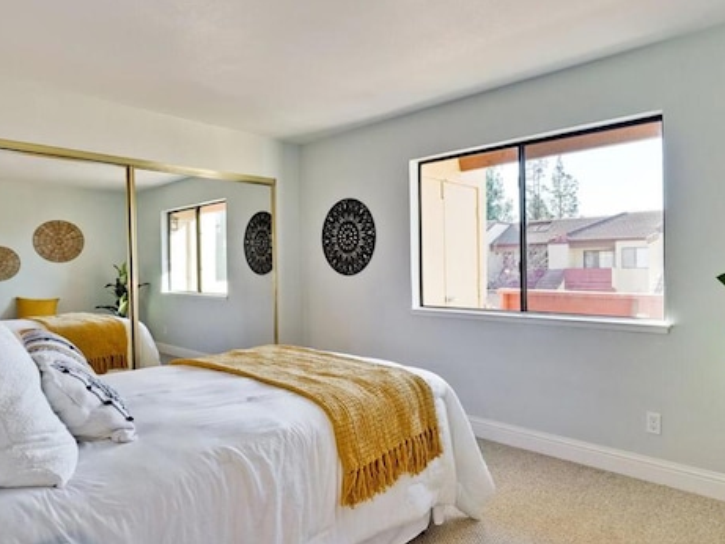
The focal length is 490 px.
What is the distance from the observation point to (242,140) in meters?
4.28

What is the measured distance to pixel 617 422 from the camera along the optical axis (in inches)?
105

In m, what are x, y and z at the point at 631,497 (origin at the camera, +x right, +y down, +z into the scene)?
(1.37, 1.14, 2.38)

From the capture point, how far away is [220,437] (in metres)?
1.61

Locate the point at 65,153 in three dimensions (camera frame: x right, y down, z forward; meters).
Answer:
(-1.90, -0.77, 3.32)

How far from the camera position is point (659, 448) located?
2.52m

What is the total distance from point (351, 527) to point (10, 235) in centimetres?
278

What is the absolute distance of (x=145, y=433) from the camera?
167cm

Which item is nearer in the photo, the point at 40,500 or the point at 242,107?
the point at 40,500

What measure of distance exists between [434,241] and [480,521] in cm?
216

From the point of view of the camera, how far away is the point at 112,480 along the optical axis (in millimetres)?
1373

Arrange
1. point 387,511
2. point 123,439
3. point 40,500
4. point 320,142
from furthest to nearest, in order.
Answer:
point 320,142 > point 387,511 > point 123,439 > point 40,500

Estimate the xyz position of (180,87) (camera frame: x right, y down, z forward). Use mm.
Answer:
(-1147, -1180, 3178)

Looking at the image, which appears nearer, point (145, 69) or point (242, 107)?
point (145, 69)

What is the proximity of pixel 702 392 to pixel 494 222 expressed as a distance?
1.66m

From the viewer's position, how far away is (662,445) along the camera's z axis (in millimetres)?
2503

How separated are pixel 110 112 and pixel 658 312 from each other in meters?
3.75

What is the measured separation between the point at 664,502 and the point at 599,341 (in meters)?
0.85

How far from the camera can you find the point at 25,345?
192 centimetres

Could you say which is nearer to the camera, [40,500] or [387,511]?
[40,500]

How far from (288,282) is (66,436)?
316cm

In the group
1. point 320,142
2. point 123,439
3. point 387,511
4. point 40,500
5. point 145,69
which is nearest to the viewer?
point 40,500

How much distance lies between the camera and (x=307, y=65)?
2.80m
